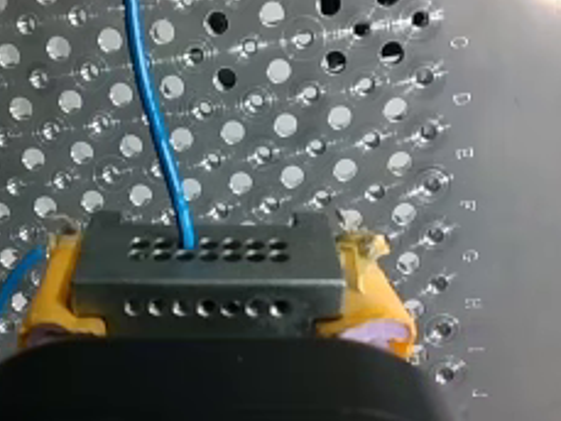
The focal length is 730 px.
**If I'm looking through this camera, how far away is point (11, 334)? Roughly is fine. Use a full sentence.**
From where the picture was taken, point (11, 334) is about 0.31 metres away.

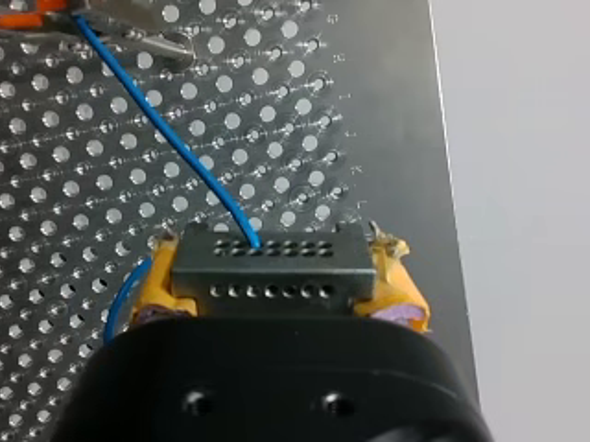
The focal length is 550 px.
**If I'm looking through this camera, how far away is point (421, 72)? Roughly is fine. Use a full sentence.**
From where the picture was taken, point (421, 72) is about 0.30 metres away.

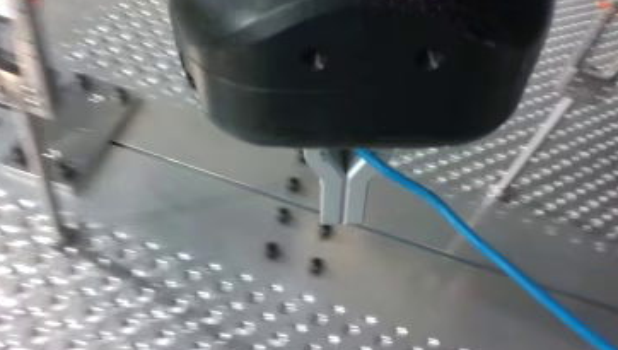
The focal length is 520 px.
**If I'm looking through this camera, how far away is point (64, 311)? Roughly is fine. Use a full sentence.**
From where the picture was taken, point (64, 311) is about 0.28 metres away.

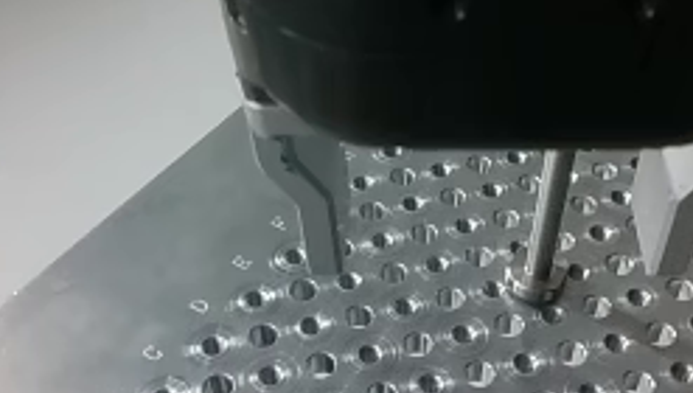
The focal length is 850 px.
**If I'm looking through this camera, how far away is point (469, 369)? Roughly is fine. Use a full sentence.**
From where the picture was taken, point (469, 369) is about 0.24 metres away.

